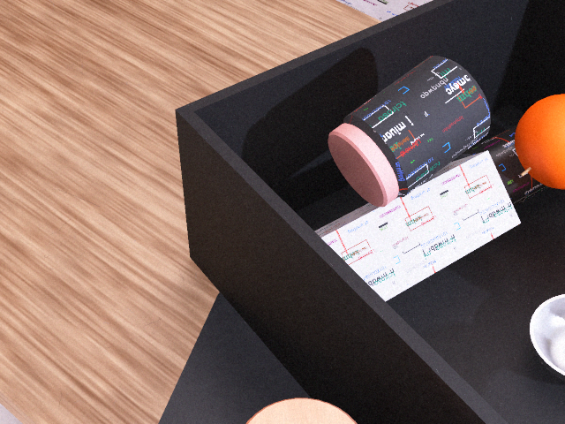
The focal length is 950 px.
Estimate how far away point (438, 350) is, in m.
0.778
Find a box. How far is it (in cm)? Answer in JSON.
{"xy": [424, 226], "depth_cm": 76.9}
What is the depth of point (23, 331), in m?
0.795
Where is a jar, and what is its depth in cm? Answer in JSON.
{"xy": [410, 130], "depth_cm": 71.8}
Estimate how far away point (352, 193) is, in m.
0.908
